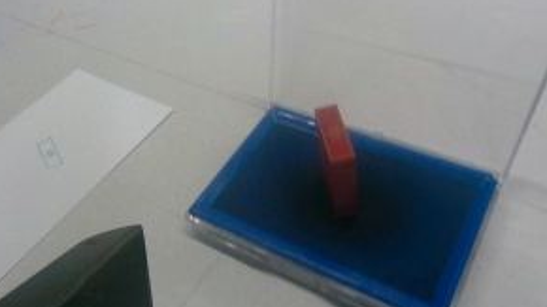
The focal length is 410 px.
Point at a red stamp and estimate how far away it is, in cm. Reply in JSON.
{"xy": [336, 159], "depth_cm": 16.8}
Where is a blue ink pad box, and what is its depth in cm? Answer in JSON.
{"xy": [344, 221], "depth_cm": 19.5}
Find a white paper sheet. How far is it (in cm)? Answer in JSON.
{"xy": [36, 166], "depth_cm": 26.2}
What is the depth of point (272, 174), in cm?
21.5
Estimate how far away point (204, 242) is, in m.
0.22
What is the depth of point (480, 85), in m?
0.26
